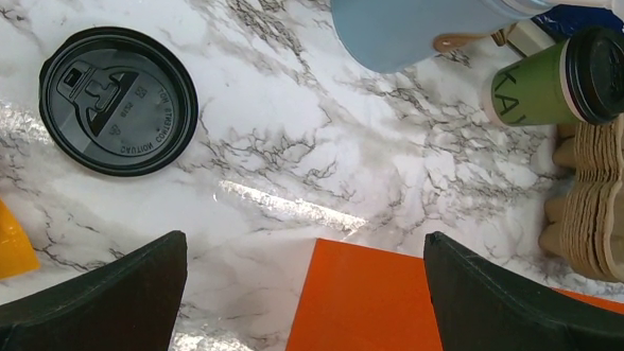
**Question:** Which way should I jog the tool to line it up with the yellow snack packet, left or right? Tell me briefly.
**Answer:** Left, that's it.

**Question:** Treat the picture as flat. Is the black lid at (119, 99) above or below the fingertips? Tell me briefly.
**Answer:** In the picture, the black lid at (119, 99) is above the fingertips.

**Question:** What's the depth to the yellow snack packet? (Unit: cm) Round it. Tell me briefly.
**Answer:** Around 22 centimetres.

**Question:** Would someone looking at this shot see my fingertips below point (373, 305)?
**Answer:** No.

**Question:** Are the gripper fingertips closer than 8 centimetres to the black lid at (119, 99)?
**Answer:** No.

